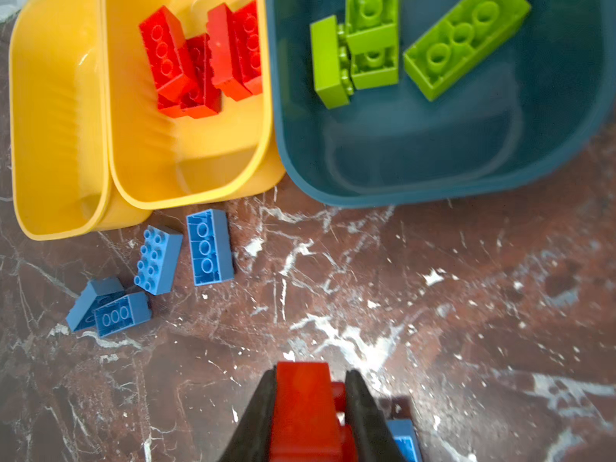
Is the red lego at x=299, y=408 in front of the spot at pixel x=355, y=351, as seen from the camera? Yep
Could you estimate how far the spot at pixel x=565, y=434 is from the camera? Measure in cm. 16.5 cm
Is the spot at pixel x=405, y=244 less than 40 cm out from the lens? Yep
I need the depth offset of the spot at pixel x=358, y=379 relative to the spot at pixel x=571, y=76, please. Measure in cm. -4.6 cm
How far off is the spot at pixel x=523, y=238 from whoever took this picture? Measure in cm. 17.4 cm
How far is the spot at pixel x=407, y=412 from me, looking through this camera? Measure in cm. 19.9 cm
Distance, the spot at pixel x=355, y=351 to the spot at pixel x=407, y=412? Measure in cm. 5.5 cm
